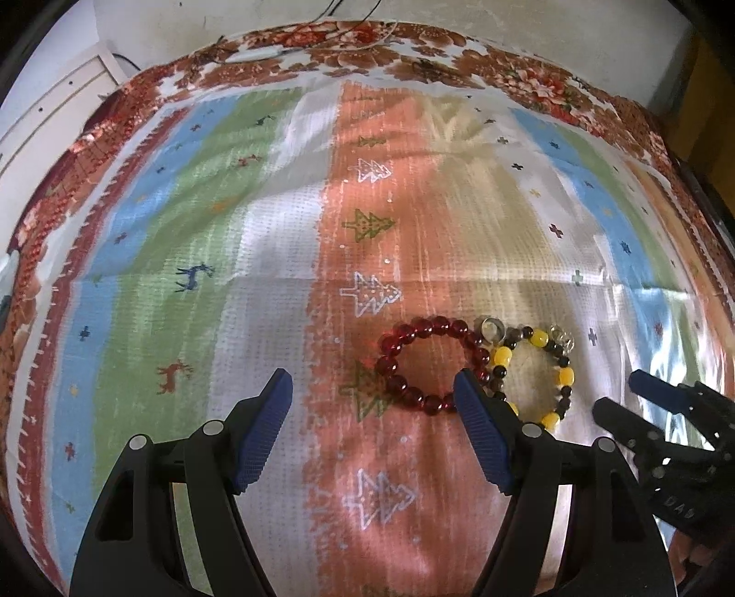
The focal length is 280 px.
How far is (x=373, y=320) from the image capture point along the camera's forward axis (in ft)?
0.63

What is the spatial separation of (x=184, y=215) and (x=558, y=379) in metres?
0.36

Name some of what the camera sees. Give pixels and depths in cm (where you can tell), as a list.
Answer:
- striped cloth (275, 238): 21.7 cm
- red bead bracelet (432, 365)

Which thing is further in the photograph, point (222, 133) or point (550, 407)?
point (222, 133)

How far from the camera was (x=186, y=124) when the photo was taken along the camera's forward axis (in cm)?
32.4

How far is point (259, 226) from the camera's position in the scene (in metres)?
0.22

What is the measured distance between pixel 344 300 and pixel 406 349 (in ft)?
0.18

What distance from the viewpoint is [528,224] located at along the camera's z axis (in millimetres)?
243

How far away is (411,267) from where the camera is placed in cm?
21.4

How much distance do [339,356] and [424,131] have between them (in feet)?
1.01

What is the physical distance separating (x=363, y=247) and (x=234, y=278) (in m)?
0.10

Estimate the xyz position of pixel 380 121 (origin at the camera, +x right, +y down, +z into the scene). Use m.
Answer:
(0.010, -0.238, 0.315)

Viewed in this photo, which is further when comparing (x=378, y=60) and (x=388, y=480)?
(x=378, y=60)

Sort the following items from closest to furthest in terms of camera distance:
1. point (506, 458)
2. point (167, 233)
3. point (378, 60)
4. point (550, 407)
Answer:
1. point (506, 458)
2. point (550, 407)
3. point (167, 233)
4. point (378, 60)

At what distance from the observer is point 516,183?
27.7cm

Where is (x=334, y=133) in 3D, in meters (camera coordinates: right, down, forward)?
(-0.047, -0.206, 0.298)

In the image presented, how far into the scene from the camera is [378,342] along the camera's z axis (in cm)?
18.5

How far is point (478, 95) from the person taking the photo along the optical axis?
1.342ft
